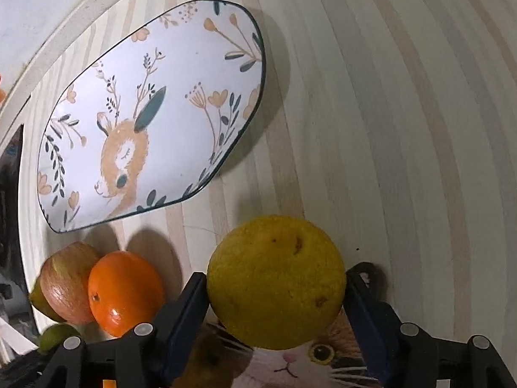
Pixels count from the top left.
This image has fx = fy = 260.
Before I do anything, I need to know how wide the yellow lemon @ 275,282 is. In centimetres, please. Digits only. 5.5
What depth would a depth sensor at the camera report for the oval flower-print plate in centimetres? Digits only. 17.6
